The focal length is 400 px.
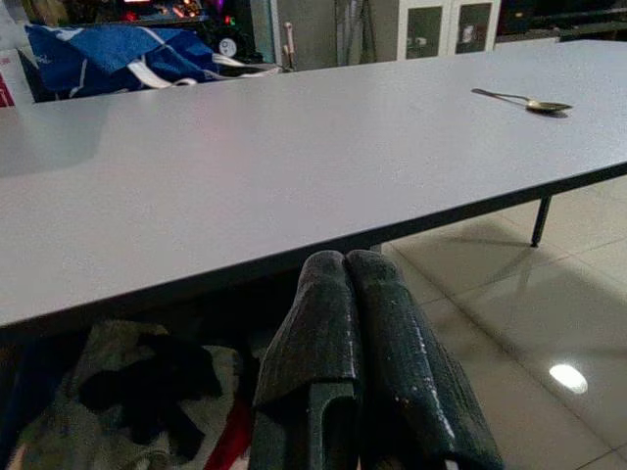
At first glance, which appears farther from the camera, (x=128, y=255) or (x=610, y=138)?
(x=610, y=138)

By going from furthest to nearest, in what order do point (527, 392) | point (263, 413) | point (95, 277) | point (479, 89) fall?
1. point (527, 392)
2. point (479, 89)
3. point (95, 277)
4. point (263, 413)

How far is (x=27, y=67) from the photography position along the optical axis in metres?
0.815

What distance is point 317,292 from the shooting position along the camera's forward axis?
0.074 metres

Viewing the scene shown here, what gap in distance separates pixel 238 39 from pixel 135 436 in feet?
3.121

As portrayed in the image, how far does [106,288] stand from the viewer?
9.88 inches

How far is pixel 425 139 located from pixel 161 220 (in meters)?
0.312

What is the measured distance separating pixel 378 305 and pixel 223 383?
736mm

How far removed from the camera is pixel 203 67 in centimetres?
94.1

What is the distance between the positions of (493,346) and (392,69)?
0.746m

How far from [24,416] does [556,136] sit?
2.786 feet

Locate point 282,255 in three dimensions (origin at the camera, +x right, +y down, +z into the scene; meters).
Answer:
(-0.024, 0.014, 0.281)

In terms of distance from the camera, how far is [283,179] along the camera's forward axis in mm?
385

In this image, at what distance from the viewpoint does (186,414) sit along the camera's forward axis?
2.162 feet

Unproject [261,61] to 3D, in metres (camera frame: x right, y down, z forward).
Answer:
(-0.146, -0.449, 1.029)

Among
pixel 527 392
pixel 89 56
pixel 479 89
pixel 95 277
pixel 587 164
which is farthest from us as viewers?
pixel 527 392

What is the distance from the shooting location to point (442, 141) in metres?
0.463

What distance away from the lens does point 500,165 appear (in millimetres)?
394

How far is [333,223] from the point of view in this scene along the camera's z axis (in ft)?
1.021

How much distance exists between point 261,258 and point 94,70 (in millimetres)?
777

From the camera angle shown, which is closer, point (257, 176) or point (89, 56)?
point (257, 176)

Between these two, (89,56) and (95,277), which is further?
(89,56)

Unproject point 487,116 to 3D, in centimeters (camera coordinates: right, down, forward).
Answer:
(23.0, -16.1, 54.0)
